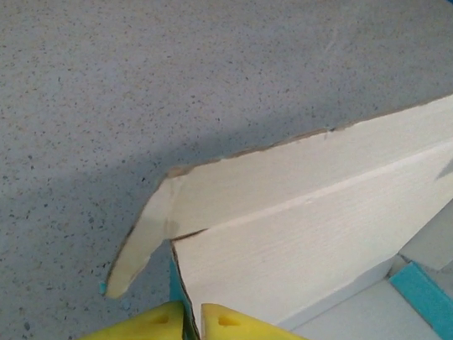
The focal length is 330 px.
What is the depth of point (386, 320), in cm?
23.0
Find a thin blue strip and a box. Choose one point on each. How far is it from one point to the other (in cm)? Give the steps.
Thin blue strip: pixel (429, 300), depth: about 22.6 cm
Box: pixel (288, 232), depth: about 10.6 cm
Gap across the image: about 14.7 cm
Depth gap = 22.6 - 10.6 = 12.0 cm
Total distance = sqrt(gap across the image^2 + depth gap^2) = sqrt(14.7^2 + 12.0^2) = 19.0 cm
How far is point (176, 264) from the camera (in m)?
0.085
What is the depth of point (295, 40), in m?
0.418
